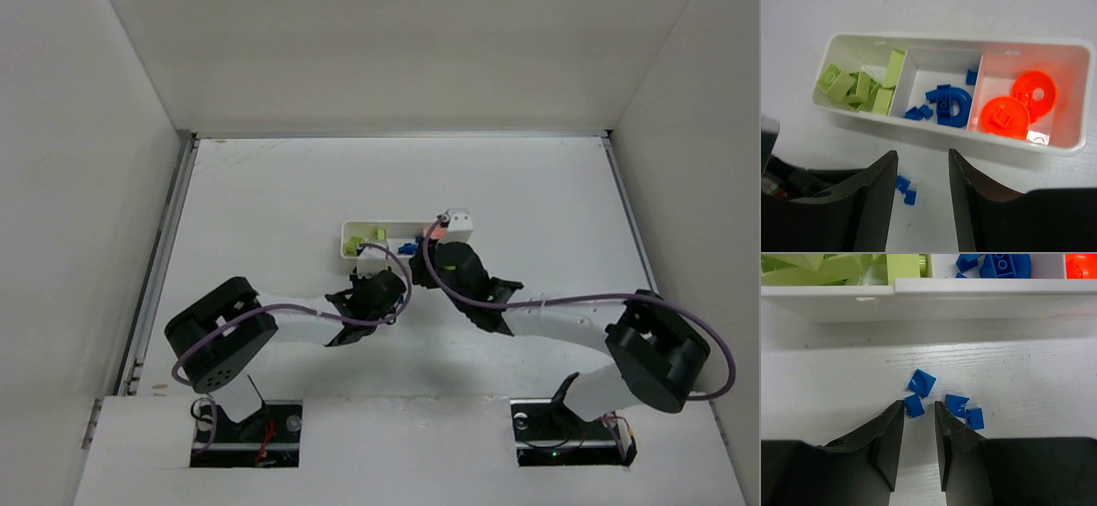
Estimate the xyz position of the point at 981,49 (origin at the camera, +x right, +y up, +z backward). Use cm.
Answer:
(5.0, 7.6, -20.4)

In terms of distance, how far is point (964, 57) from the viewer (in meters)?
0.222

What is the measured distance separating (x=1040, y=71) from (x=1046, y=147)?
0.080 m

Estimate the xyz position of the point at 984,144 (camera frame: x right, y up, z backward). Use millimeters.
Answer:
(61, -19, -231)

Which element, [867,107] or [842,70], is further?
[867,107]

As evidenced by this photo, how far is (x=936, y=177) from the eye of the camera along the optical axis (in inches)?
9.39

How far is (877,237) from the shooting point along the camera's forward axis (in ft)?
0.285

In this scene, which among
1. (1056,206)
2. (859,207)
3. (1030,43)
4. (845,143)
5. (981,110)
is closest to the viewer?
(1056,206)

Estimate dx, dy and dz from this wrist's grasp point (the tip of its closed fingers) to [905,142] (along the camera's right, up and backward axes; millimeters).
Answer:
(-25, 1, -109)

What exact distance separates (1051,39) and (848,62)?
9.33 inches

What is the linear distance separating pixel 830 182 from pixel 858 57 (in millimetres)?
175

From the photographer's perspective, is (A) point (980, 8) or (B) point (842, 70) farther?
(A) point (980, 8)

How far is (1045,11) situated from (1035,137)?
154 millimetres

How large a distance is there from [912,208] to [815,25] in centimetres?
34.1

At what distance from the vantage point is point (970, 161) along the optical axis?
0.760 feet

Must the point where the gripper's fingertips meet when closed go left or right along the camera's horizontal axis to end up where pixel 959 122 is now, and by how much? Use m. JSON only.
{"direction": "right", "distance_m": 0.037}

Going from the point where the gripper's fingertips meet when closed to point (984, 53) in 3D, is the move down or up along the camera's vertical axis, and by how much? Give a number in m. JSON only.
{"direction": "up", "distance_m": 0.093}

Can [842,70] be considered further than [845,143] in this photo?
No

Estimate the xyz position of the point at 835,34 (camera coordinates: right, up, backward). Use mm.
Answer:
(-114, 113, -249)

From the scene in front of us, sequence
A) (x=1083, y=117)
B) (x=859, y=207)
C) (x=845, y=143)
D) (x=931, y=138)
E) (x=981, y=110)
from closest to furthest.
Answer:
(x=859, y=207), (x=1083, y=117), (x=981, y=110), (x=931, y=138), (x=845, y=143)

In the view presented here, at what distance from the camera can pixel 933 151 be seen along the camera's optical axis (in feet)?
0.808

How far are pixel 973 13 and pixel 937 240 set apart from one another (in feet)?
0.923

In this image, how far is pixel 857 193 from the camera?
7.4 centimetres

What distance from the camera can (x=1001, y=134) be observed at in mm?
209

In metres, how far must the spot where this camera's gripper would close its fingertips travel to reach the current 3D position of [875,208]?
0.068

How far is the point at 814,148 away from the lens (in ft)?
0.974

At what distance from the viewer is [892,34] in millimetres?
223
